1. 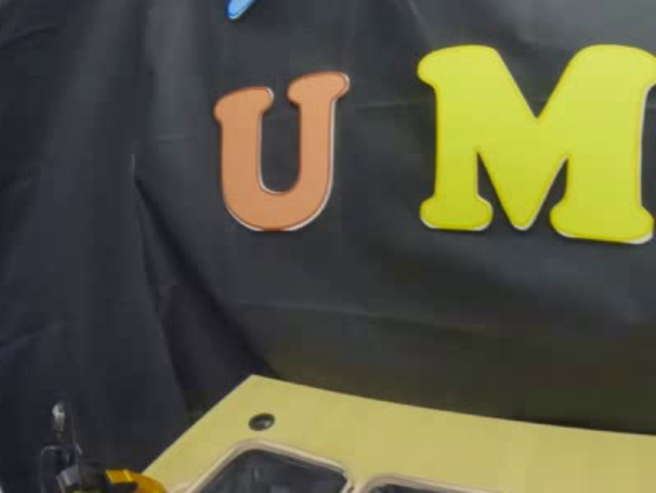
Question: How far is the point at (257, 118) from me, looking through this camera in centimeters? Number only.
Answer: 98.8

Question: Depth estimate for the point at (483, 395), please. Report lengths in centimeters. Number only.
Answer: 85.5

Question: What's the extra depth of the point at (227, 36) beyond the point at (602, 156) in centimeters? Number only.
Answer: 34.0

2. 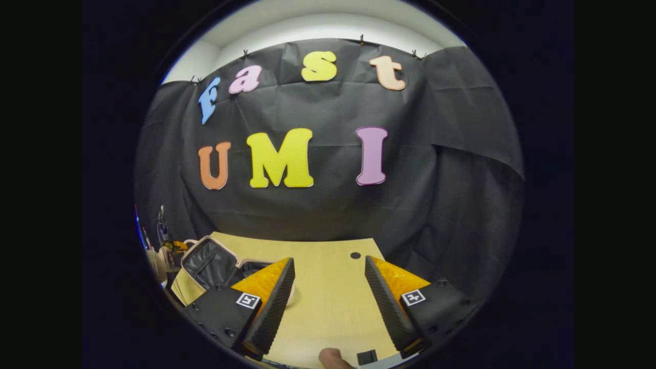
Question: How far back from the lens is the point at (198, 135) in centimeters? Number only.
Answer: 72.6

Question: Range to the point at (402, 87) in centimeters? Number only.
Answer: 63.5

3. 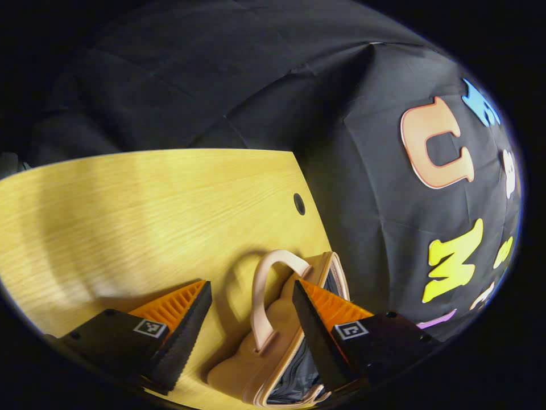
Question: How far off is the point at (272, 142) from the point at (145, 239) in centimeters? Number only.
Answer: 47.7

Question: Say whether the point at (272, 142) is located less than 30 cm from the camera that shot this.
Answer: No.

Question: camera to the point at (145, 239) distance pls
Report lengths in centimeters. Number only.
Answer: 9.1

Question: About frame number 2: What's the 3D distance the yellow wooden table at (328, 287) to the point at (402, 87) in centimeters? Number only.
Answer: 115.9

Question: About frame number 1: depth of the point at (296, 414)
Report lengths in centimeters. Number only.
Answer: 95.8

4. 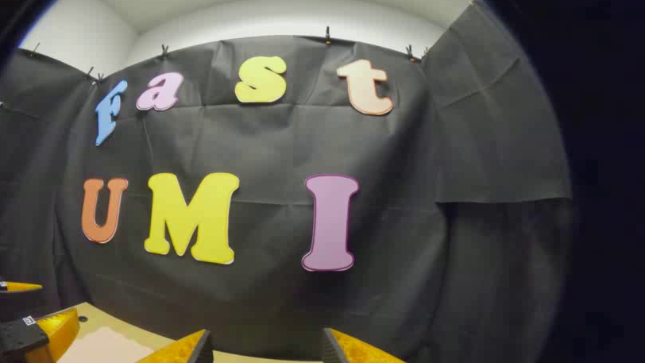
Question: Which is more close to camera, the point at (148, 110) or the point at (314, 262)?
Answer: point at (314, 262)

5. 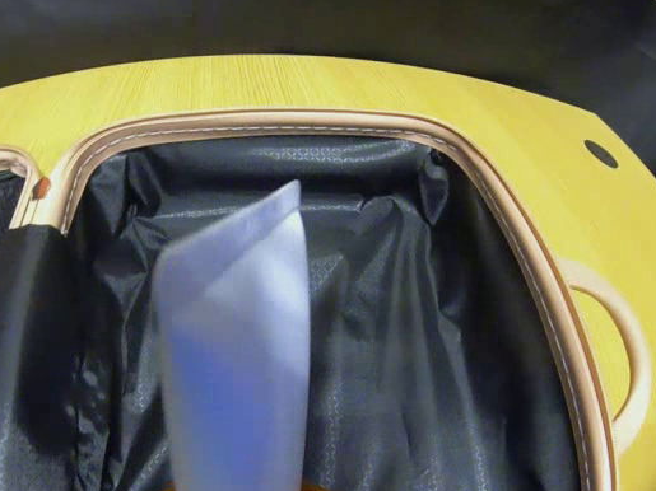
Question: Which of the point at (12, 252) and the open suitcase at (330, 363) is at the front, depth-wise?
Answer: point at (12, 252)

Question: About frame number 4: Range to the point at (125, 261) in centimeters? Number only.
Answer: 70.1

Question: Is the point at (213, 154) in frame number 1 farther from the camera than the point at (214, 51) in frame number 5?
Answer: Yes.

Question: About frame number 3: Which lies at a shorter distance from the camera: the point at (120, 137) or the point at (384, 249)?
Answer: point at (120, 137)

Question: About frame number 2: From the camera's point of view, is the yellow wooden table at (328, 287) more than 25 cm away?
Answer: Yes.

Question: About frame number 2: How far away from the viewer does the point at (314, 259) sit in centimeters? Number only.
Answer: 77.8

